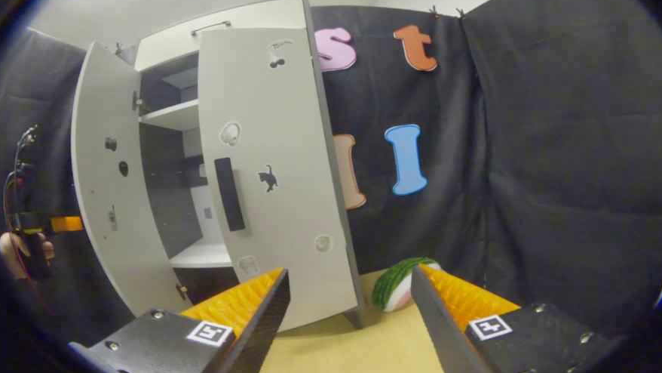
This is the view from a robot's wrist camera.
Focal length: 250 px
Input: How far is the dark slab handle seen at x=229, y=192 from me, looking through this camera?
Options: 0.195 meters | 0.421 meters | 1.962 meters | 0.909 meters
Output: 0.421 meters
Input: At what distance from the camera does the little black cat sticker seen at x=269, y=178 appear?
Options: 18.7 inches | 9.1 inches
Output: 18.7 inches
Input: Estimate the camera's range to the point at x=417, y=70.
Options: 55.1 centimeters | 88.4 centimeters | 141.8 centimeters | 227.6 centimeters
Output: 88.4 centimeters
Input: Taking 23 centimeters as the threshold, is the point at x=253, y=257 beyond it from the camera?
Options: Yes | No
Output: Yes
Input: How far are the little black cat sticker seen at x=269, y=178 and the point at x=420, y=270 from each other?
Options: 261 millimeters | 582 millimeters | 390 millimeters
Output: 390 millimeters
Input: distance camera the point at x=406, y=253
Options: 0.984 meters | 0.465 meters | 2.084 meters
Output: 0.984 meters
